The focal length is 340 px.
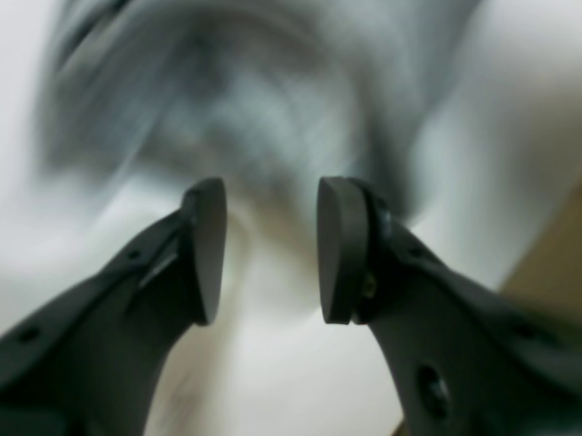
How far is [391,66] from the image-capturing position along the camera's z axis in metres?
0.204

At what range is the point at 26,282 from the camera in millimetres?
163

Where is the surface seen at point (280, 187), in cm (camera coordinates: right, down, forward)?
(-0.6, -1.7, 18.9)

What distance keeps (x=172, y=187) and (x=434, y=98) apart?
16.5 cm

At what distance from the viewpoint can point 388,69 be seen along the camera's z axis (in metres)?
0.204

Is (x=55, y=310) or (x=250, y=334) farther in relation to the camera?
(x=250, y=334)

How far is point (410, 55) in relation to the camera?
0.680 feet

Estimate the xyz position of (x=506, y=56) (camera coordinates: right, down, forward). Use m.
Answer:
(0.139, -0.104, 0.223)

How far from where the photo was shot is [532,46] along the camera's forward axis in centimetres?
22.7

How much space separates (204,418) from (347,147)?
0.538 feet

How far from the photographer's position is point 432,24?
210mm

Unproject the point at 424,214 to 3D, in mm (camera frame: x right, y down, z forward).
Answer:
(79, -2, 207)

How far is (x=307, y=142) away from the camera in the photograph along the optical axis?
0.635 ft

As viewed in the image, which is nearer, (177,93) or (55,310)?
(55,310)

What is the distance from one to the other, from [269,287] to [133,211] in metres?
0.081

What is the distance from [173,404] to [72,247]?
0.310 feet

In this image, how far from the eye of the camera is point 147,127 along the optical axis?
176 mm

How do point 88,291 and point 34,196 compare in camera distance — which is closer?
point 88,291

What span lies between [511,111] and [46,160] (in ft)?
0.893

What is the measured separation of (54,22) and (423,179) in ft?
0.704

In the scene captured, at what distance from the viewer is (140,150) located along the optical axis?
0.579 ft
